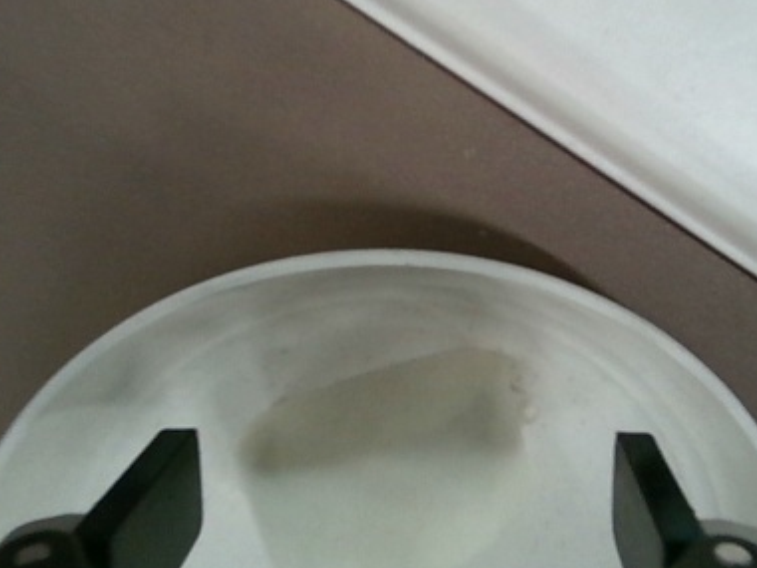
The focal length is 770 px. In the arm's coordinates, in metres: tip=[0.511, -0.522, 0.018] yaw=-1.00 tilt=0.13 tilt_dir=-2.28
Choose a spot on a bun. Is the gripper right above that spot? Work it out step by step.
Bun: pixel (389, 473)
Going straight down, the gripper lands at: (407, 436)
Gap right in the picture ≈ -0.005 m
Gap up in the picture ≈ -0.010 m
Picture right, in the arm's axes = (cos(yaw), sin(yaw)) = (cos(-1.00), sin(-1.00)) = (0.540, -0.841)
Picture up, in the arm's axes = (-sin(yaw), cos(yaw)) = (0.841, 0.540)
Move = gap right × picture right + gap up × picture up = -0.005 × (0.540, -0.841) + (-0.010) × (0.841, 0.540) = (-0.011, -0.001) m
Goal = tip + move = (0.511, -0.522) + (-0.011, -0.001) = (0.500, -0.523) m
Length of the move = √((-0.011)² + (-0.001)²) = 0.011 m
Lined up (within 0.02 m)? 0.011 < 0.02, so yes
